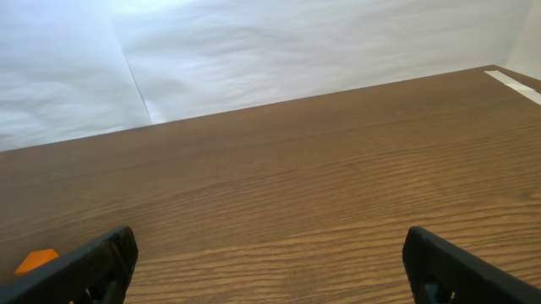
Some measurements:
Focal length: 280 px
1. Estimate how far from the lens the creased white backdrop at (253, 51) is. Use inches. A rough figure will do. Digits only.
22
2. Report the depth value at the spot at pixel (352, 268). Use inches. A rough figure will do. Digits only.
11
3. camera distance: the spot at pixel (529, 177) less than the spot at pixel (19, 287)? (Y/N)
N
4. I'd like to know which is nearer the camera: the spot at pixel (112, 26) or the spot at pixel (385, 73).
spot at pixel (112, 26)
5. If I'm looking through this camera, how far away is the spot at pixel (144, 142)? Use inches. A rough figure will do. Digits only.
23
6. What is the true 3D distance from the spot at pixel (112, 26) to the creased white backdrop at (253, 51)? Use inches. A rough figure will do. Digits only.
11
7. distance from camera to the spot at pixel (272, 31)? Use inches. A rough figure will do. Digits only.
22
